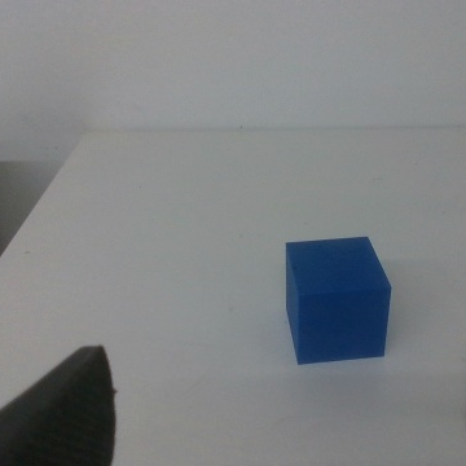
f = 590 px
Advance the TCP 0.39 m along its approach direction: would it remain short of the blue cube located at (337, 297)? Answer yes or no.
No
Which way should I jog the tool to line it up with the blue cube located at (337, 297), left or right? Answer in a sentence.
Measured against the claw, the blue cube located at (337, 297) lies right.
